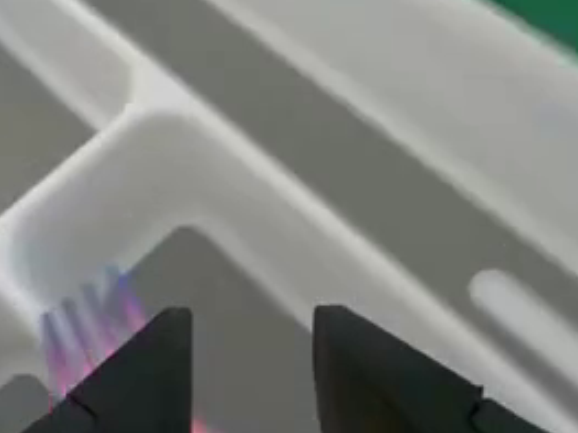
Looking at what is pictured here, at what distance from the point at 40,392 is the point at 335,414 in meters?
0.109

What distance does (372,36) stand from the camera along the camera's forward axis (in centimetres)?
19.6

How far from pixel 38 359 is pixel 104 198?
4.4 cm

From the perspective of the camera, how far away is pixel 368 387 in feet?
0.280

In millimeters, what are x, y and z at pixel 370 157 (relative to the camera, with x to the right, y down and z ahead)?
(22, -17, 209)

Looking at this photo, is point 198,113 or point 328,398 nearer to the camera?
point 328,398

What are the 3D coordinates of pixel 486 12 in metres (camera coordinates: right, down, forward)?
(0.044, -0.046, 0.168)

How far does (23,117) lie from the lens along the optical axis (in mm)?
217

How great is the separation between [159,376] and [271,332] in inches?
4.35

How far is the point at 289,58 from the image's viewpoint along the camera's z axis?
22.3 centimetres

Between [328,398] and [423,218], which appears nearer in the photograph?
[328,398]

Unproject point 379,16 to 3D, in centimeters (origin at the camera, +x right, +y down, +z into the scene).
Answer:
(2.2, -5.2, 18.9)

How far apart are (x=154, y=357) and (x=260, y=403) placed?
10.1cm

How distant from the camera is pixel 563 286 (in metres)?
0.193

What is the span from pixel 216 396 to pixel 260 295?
0.096ft

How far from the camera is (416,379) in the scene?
83mm

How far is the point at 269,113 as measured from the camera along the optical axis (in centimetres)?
21.5

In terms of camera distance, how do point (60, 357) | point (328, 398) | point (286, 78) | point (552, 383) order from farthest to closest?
1. point (286, 78)
2. point (552, 383)
3. point (60, 357)
4. point (328, 398)

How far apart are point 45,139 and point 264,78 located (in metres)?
0.071

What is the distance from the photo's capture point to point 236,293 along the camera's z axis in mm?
192

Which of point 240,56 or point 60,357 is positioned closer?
point 60,357

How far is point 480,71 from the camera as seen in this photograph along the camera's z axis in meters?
0.180

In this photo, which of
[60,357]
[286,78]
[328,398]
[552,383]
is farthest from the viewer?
[286,78]
